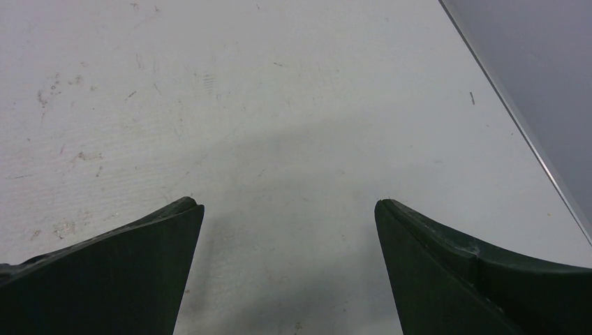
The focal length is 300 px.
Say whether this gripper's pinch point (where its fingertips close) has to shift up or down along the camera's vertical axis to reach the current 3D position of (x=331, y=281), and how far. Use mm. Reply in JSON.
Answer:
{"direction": "down", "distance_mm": 50}

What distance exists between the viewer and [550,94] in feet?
0.90

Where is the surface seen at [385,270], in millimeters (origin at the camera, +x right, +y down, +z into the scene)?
(57, 64, 188)

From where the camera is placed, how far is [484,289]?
2.58 inches

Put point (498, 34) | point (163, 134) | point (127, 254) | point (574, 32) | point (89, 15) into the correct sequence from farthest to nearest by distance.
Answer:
point (498, 34)
point (574, 32)
point (89, 15)
point (163, 134)
point (127, 254)

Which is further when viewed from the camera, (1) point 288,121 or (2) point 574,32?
(2) point 574,32

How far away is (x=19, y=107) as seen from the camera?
0.19 m

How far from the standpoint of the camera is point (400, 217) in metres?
0.12

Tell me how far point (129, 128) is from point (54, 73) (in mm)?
68

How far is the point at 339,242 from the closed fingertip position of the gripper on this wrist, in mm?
59

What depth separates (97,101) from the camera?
0.20 meters

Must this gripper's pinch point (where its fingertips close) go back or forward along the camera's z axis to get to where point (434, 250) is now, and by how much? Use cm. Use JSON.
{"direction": "back", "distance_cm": 6.1}

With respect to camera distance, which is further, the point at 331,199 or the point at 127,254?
the point at 331,199

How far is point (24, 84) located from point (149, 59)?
8.0 centimetres

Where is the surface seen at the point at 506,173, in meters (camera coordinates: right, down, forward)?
(0.165, 0.005, 0.233)

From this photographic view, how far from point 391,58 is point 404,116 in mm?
59

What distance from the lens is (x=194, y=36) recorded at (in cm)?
23.7

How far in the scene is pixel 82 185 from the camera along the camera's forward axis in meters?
0.18

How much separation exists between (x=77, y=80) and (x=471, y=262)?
247 millimetres

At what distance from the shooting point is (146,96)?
0.21m

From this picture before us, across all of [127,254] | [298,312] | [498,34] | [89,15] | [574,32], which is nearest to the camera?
[127,254]

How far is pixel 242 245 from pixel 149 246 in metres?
0.09

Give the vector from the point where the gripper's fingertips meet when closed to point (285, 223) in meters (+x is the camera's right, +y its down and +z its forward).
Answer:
(-0.002, 0.017, 0.040)

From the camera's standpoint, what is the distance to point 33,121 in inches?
7.46

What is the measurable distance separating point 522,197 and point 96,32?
34.3cm

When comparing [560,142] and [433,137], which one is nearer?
[433,137]

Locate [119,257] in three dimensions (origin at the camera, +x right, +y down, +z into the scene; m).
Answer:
(-0.047, 0.024, 0.081)
